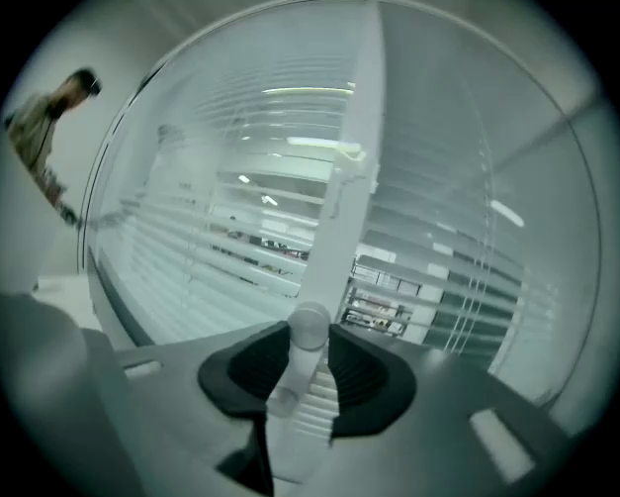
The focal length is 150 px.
In camera coordinates, the spot at (293, 322) has a depth of 10.2 cm.
Along the camera's viewing axis, the translucent tilt wand at (307, 330) is 10.1 cm out.
The distance separating the translucent tilt wand at (307, 330) and the spot at (246, 339) is roughly 4.5 cm.
The picture puts the spot at (412, 200) at a depth of 9.8 cm.
